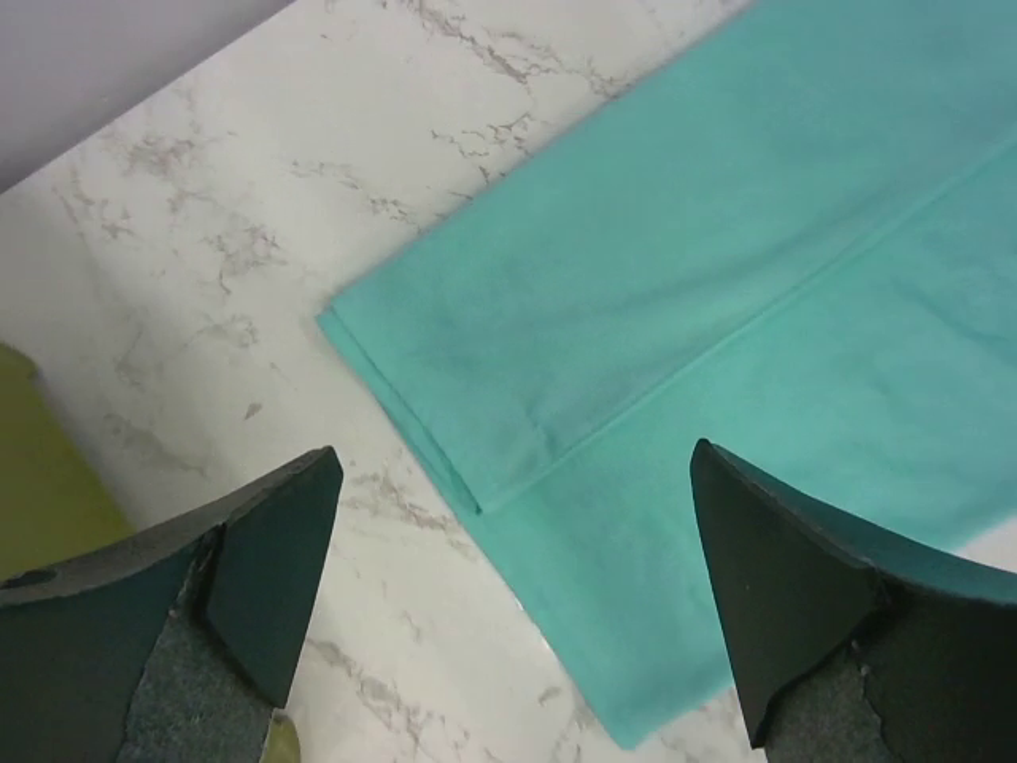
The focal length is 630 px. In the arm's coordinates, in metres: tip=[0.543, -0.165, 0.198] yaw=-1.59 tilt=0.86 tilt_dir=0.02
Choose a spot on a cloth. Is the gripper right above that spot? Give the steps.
Cloth: at (757, 261)
Where the gripper would land: (528, 410)
Gap right in the picture ≈ 0.122 m
Gap up in the picture ≈ 0.079 m
Picture right, in the arm's axes = (cos(yaw), sin(yaw)) = (cos(-1.59), sin(-1.59)) = (-0.019, -1.000)
Picture up, in the arm's axes = (-sin(yaw), cos(yaw)) = (1.000, -0.019)
Move = gap right × picture right + gap up × picture up = 0.122 × (-0.019, -1.000) + 0.079 × (1.000, -0.019) = (0.077, -0.124) m
New position = tip + move = (0.543, -0.165) + (0.077, -0.124) = (0.620, -0.289) m
Length of the move = √(0.077² + (-0.124)²) = 0.146 m
Lined up (within 0.02 m)? 0.146 ≥ 0.02, so no
